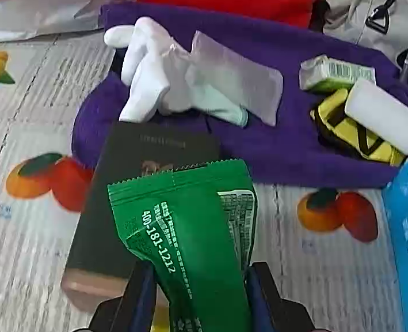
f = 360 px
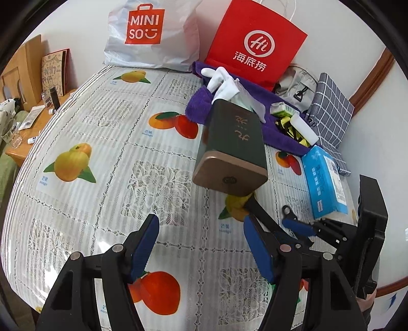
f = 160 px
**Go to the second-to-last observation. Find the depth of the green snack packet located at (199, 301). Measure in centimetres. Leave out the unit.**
10.9

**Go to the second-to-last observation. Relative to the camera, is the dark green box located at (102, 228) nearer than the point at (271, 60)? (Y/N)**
Y

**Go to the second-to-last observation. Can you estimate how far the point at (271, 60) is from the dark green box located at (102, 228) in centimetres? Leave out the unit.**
30.1

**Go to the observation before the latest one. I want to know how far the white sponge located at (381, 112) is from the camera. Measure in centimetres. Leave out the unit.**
30.7

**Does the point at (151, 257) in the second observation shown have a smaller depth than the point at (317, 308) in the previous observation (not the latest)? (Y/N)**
Y

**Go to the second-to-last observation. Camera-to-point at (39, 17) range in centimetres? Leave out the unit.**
33.8

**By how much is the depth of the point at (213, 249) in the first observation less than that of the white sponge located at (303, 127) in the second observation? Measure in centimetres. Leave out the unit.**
19.1

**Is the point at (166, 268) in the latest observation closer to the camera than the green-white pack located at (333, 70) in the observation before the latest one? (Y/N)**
Y

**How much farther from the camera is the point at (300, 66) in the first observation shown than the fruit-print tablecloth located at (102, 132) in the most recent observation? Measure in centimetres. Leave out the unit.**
18.5

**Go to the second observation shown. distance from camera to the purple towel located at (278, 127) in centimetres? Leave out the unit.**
33.7

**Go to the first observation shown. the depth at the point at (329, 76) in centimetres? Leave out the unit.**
33.6

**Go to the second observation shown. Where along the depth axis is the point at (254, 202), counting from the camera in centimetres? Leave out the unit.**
21.8

